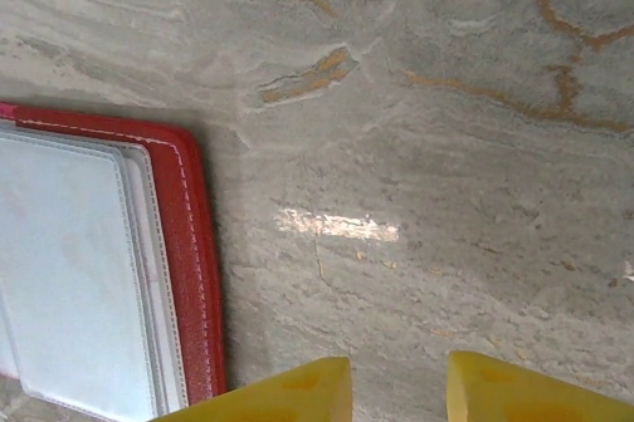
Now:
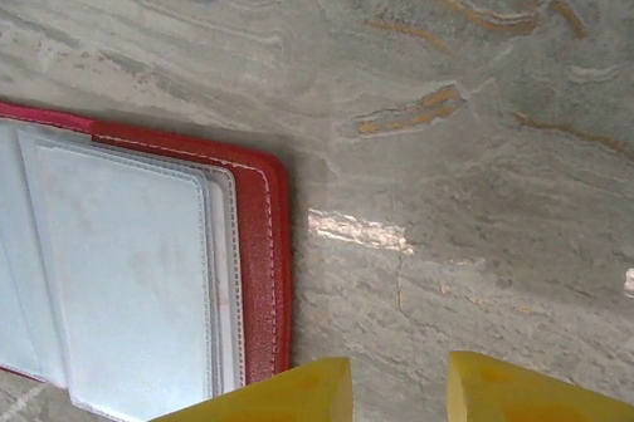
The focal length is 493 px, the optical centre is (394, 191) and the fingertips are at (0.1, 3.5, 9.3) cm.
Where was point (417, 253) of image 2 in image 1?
[330, 219]
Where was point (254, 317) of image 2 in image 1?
[184, 293]
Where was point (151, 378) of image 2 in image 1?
[94, 362]
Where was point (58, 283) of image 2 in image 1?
out of view
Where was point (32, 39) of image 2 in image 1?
out of view
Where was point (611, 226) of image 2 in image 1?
[508, 180]
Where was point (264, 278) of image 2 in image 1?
[188, 253]
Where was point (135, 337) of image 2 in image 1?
[75, 321]
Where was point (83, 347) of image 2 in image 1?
[28, 335]
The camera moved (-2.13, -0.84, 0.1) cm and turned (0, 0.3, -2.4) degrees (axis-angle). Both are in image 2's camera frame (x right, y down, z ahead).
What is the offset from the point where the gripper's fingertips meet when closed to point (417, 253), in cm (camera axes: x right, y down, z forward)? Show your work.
Same point in image 1: (330, 219)
Lens distortion: small
Corrected for the turn = (330, 219) rotated by (0, -0.3, 2.4) degrees = (326, 216)
Shift in x = 326 − 417 = -91 px
Pixels from centre = 326 − 394 = -68 px
Depth = (focal length × move right − pixels from centre × move ahead) ÷ shift = (493 × (-2.13) − (-68) × 0.1) ÷ (-91) = (-1050.09 − (-6.8)) ÷ (-91) = -1043.29 ÷ (-91) = 11.5 cm
Right of the camera = (x − centre x) × depth ÷ focal length = (417 − 394) × 11.5 ÷ 493 = 0.5 cm
Down from the camera = (y − centre y) × depth ÷ focal length = (253 − 191) × 11.5 ÷ 493 = 1.4 cm
From the fingertips = (right, down, depth) − fingertips = (0.5, 1.4, 11.5) − (0.1, 3.5, 9.3) = (0.4, -2.1, 2.2) cm
Between the fingers? no
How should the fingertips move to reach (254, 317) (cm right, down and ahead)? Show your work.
Same point in image 1: (184, 293)
Lens distortion: small
Corrected for the turn = (184, 293) rotated by (0, -0.3, 2.4) degrees = (177, 284)
Shift in x = 177 − 254 = -77 px
Pixels from centre = 177 − 394 = -217 px
Depth = (focal length × move right − pixels from centre × move ahead) ÷ shift = (493 × (-2.13) − (-217) × 0.1) ÷ (-77) = (-1050.09 − (-21.7)) ÷ (-77) = -1028.39 ÷ (-77) = 13.4 cm
Right of the camera = (x − centre x) × depth ÷ focal length = (254 − 394) × 13.4 ÷ 493 = -3.8 cm
Down from the camera = (y − centre y) × depth ÷ focal length = (317 − 191) × 13.4 ÷ 493 = 3.4 cm
From the fingertips = (right, down, depth) − fingertips = (-3.8, 3.4, 13.4) − (0.1, 3.5, 9.3) = (-3.9, -0.1, 4.1) cm
Between the fingers? no
